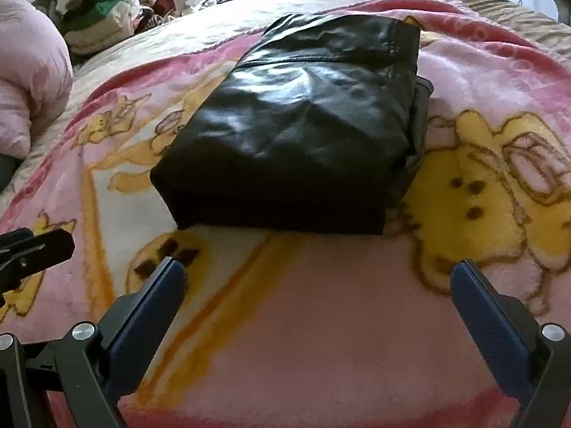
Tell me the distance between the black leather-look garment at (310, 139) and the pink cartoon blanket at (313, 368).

14.5 cm.

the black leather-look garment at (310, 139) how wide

20.9 cm.

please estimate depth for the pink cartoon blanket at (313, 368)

16.3 cm.

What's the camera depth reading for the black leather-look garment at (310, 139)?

22.0 cm.

